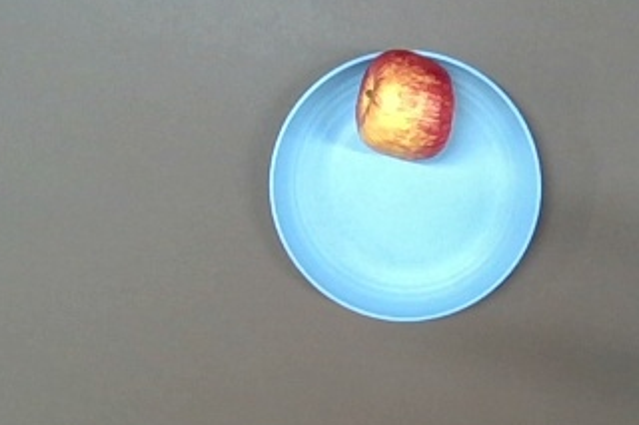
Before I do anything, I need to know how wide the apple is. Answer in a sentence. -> For the apple, the width is 6.5 cm.
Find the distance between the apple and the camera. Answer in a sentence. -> From the viewpoint of this photo, the apple is 51.9 cm away.
